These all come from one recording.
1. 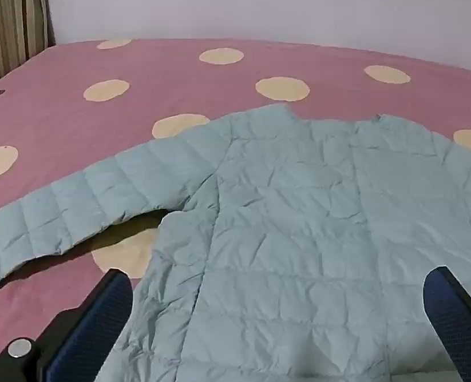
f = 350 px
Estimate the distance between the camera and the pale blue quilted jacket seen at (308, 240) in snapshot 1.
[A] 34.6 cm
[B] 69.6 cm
A
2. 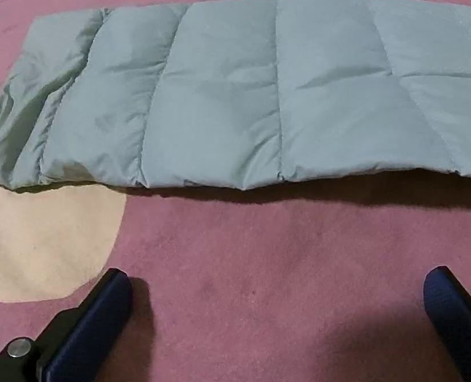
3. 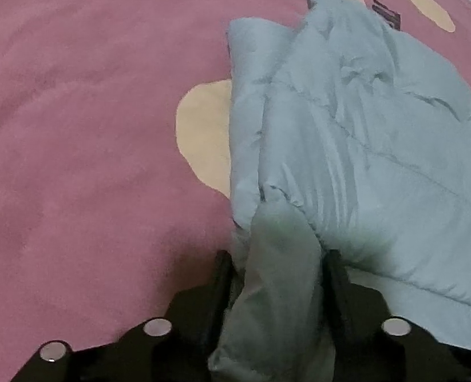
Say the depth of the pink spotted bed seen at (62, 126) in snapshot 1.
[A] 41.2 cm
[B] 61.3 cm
B
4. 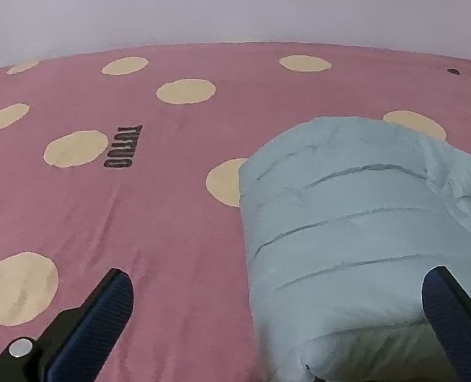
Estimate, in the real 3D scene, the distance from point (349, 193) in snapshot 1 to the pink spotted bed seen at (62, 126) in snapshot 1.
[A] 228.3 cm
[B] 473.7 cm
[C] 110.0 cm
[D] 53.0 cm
D
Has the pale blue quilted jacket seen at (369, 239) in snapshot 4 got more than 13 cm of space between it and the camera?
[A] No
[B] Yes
B
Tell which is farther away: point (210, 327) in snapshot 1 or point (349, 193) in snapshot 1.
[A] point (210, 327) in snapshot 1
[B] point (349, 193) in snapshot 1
B
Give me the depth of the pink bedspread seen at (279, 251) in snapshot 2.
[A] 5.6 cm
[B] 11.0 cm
B
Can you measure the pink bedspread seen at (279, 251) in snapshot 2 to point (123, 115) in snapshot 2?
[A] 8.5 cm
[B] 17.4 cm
A
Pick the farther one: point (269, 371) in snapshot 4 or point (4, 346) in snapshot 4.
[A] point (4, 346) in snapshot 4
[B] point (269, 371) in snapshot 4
A
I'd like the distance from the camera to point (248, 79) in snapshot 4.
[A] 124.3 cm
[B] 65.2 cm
B
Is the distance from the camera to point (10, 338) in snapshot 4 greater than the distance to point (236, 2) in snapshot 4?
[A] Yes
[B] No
B
